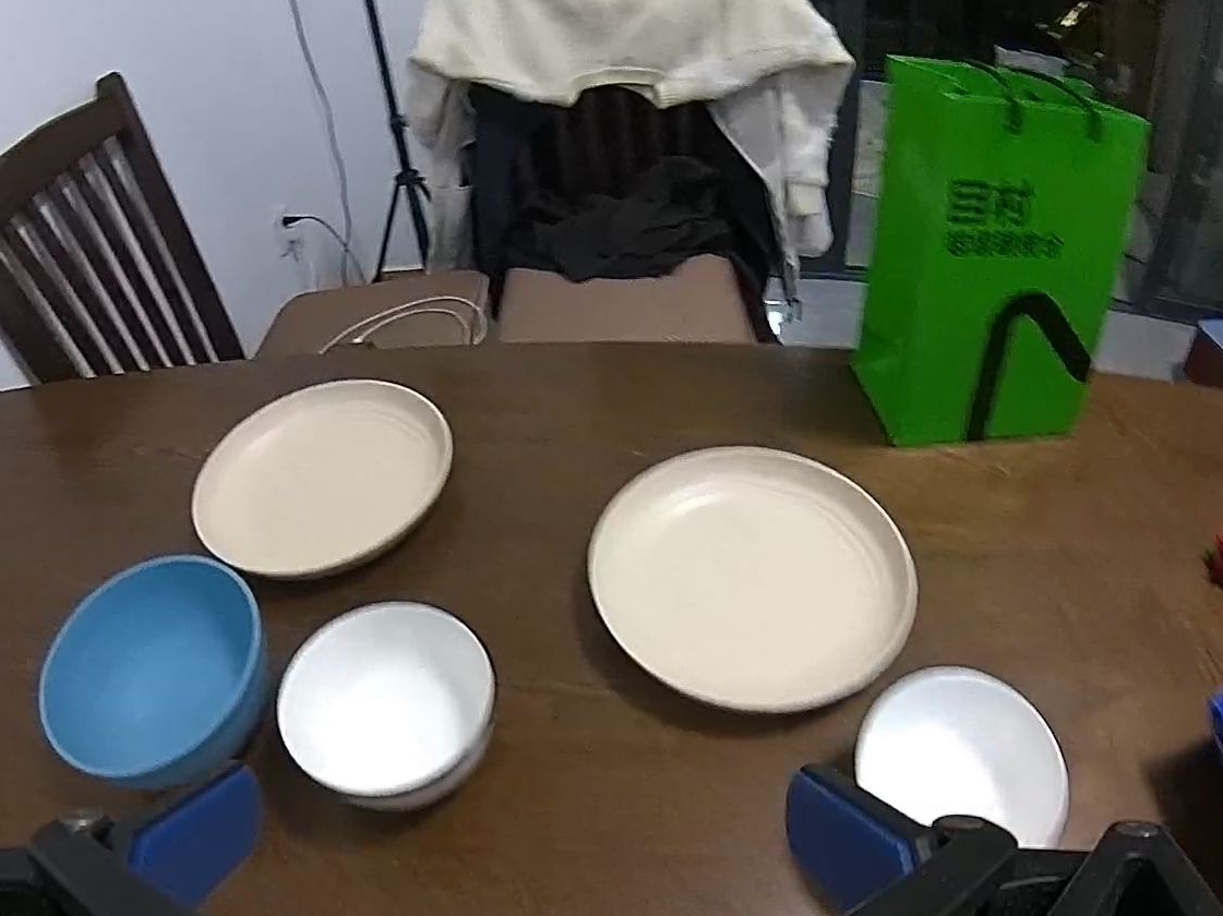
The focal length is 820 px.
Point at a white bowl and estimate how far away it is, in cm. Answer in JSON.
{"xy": [386, 695], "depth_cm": 44.8}
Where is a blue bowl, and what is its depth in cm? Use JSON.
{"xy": [155, 675], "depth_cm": 48.2}
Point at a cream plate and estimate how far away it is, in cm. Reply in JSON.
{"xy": [750, 576], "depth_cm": 49.2}
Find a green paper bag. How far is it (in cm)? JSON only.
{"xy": [1010, 182], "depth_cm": 39.2}
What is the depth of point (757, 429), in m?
0.58
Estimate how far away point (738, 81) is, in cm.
101.8
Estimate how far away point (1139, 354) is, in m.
1.71
